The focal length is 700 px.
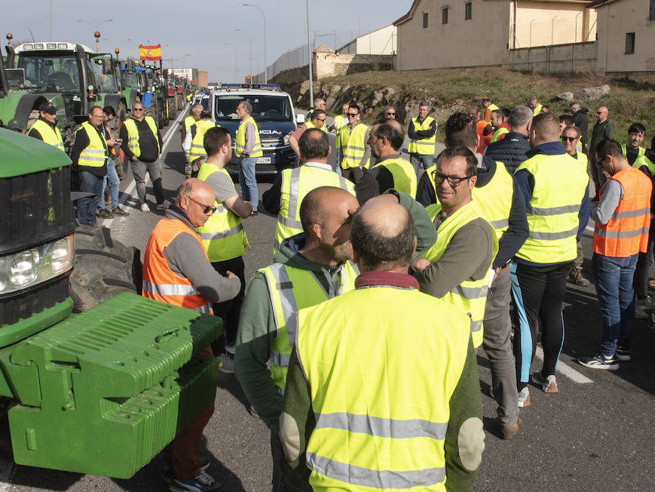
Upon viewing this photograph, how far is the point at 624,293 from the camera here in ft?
19.2

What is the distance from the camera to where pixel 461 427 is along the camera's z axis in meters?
2.10

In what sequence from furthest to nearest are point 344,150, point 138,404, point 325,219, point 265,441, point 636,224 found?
point 344,150 → point 636,224 → point 265,441 → point 138,404 → point 325,219

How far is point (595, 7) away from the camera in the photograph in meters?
33.9

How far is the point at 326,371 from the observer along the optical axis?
2.05 metres

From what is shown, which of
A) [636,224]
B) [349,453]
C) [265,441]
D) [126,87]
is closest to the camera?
[349,453]

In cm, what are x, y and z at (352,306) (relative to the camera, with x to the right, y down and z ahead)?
(7, 17, 204)

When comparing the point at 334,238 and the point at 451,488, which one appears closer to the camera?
the point at 451,488

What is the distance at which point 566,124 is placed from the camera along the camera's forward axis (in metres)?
8.21

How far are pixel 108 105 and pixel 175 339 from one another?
14.6 meters

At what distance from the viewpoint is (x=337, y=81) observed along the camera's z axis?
49630mm

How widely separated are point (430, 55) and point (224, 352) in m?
44.5

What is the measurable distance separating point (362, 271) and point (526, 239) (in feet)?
8.69

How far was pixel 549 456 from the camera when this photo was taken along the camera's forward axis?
4371mm

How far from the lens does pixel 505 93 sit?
30838mm

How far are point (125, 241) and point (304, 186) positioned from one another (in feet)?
19.4

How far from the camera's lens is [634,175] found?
567cm

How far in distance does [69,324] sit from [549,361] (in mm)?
3405

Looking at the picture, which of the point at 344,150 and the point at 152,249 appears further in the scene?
the point at 344,150

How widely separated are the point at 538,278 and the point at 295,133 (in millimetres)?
5781

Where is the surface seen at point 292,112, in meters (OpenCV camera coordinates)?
(-0.83, -3.16, 16.51)

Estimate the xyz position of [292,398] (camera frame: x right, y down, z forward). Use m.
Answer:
(-0.11, 0.46, 2.15)
